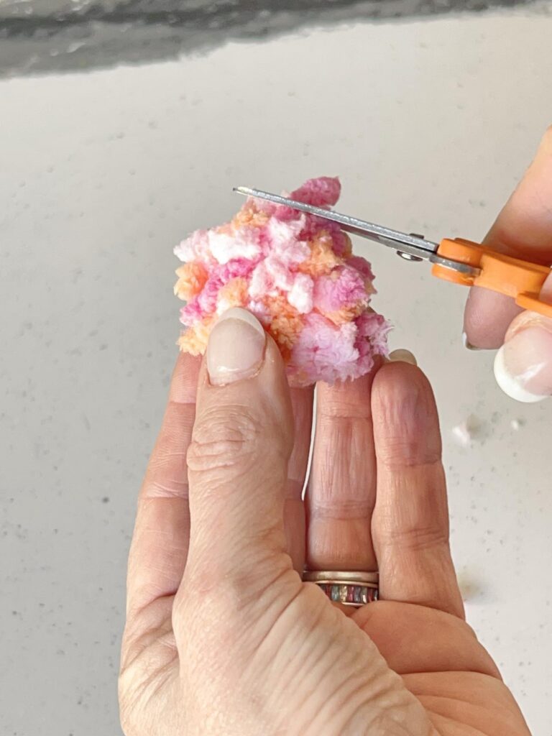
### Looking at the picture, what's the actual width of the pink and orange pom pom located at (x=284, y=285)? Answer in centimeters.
5.2

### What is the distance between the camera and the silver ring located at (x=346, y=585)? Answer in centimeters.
27.4

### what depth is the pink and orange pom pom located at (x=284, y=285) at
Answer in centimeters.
23.7

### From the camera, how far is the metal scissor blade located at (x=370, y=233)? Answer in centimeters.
24.5

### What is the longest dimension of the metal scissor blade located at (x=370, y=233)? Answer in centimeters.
5.9

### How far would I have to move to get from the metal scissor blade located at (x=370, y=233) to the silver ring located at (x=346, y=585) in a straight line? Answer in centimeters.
9.3

